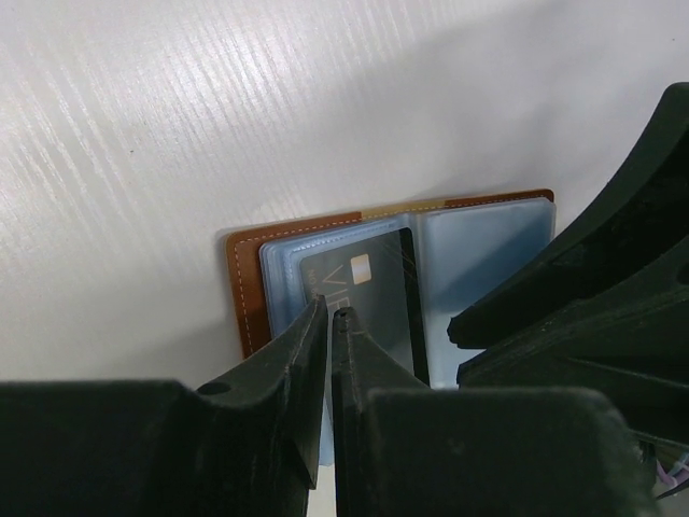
How much farther the surface at column 491, row 52 is than the surface at column 385, row 220 from the camera: 2.8 cm.
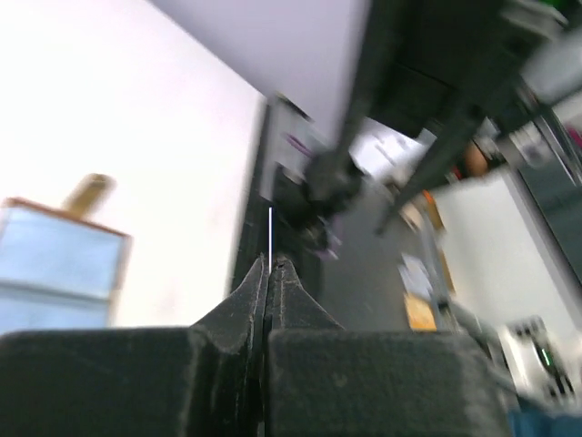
How much farther the surface at column 288, row 130 is than the surface at column 142, row 64 from the camera: 20.2 cm.
